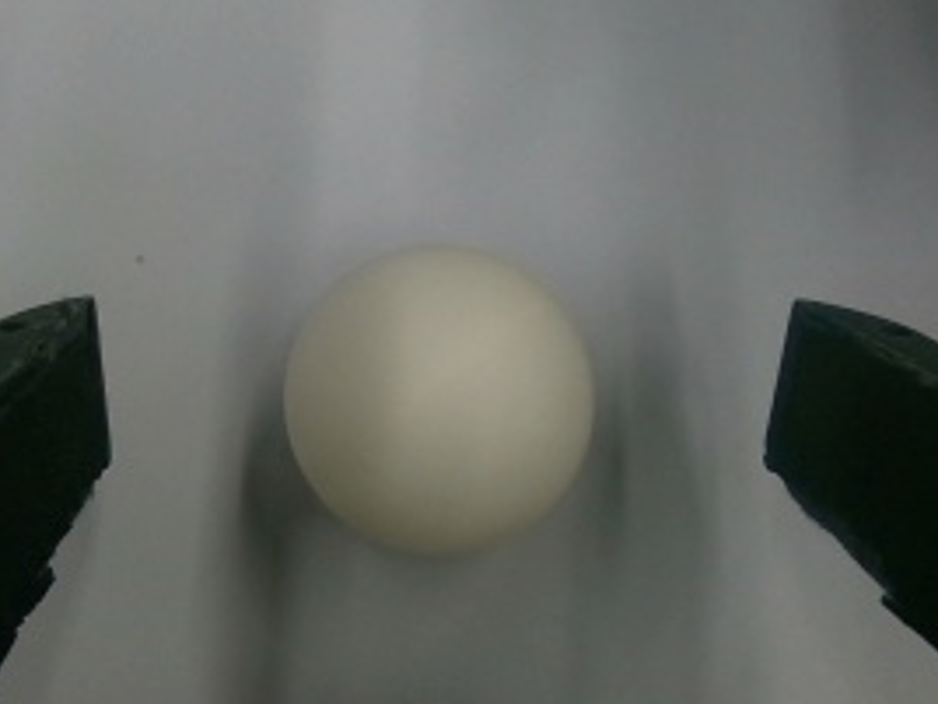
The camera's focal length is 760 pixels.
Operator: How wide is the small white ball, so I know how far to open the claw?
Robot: About 3.9 cm, judging by the image.
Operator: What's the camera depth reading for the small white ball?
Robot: 8.7 cm or so.
